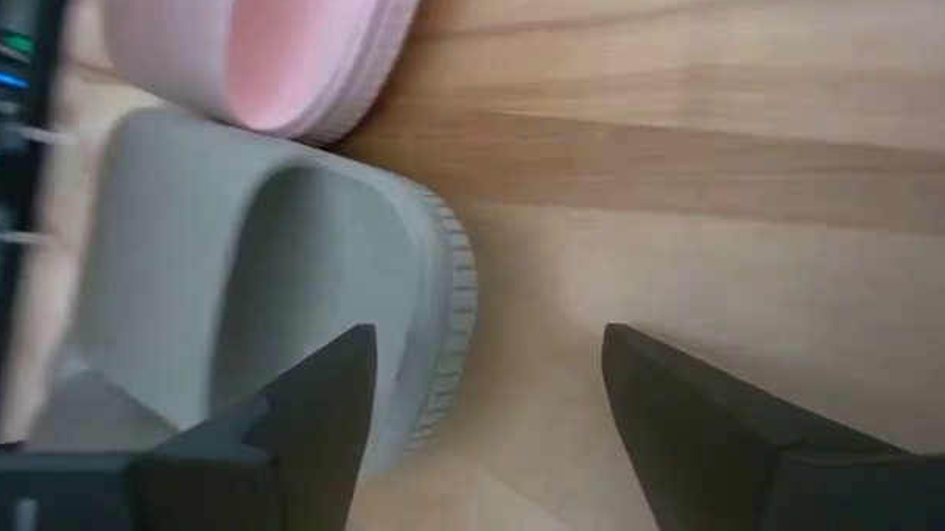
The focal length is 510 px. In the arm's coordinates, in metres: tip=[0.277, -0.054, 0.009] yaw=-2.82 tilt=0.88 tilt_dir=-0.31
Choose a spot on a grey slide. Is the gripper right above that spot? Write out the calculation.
Grey slide: at (268, 243)
Going straight down, the gripper lands at: (550, 335)
Error right in the picture ≈ -0.072 m
Error up in the picture ≈ 0.026 m
Picture right, in the arm's axes = (cos(yaw), sin(yaw)) = (cos(-2.82), sin(-2.82)) = (-0.949, -0.316)
Picture up, in the arm's axes = (-sin(yaw), cos(yaw)) = (0.316, -0.949)
Move = error right * picture right + error up * picture up = -0.072 * (-0.949, -0.316) + 0.026 * (0.316, -0.949) = (0.077, -0.002) m
Target = tip + move = (0.277, -0.054) + (0.077, -0.002) = (0.354, -0.056) m
Length of the move = sqrt(0.077^2 + (-0.002)^2) = 0.077 m
Lined up (within 0.02 m)? 0.077 >= 0.02, so no
